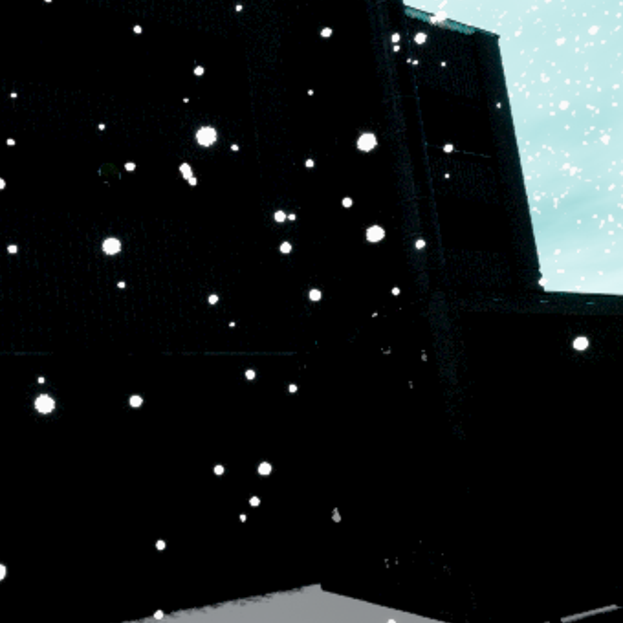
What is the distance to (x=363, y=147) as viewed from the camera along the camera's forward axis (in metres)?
6.09

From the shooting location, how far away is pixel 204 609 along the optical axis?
9.94m

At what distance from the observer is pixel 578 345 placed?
5351 millimetres

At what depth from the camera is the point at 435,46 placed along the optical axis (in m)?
19.0

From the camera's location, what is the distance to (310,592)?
1081 cm
